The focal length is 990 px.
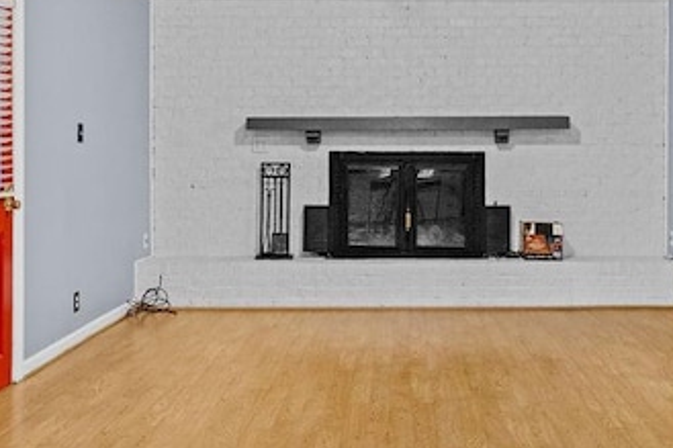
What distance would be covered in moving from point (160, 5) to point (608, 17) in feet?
12.2

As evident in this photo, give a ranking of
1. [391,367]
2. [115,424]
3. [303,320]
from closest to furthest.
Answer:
1. [115,424]
2. [391,367]
3. [303,320]

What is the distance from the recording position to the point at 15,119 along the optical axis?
5.29 metres

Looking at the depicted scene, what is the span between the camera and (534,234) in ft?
26.3

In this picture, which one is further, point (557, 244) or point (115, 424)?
point (557, 244)

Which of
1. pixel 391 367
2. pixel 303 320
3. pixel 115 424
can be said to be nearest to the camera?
pixel 115 424

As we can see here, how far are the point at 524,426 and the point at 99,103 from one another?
3812 millimetres

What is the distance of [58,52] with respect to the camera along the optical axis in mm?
5959

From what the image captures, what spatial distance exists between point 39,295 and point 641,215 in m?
4.87

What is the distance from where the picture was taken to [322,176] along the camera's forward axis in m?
8.31

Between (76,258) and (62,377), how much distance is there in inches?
42.3

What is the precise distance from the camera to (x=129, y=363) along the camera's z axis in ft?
19.6

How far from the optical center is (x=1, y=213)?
16.9ft

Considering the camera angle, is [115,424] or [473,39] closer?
[115,424]

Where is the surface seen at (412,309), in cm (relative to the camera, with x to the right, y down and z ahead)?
(59, 66, 778)

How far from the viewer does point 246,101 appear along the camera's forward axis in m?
8.29

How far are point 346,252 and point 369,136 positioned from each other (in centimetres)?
98

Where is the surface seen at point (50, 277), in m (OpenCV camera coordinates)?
(-1.67, 0.30, 5.98)

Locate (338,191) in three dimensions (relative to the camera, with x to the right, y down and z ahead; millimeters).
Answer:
(20, -272, 8198)

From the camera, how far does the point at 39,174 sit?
18.8ft

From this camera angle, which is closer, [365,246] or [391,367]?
[391,367]

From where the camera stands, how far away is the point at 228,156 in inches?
327

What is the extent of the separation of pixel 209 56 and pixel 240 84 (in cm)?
34
